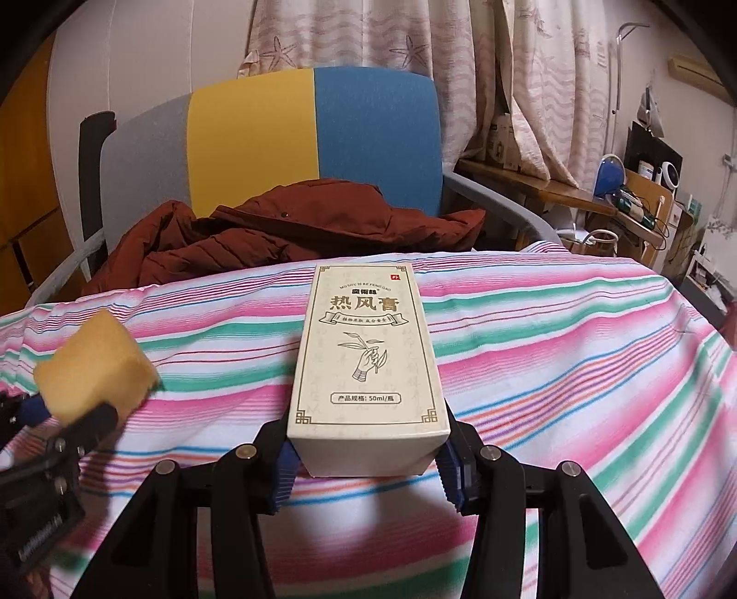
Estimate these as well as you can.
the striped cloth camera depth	17.8 cm
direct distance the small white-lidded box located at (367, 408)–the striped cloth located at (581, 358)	19.4 cm
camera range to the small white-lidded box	8.7 cm
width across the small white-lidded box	5.0 cm
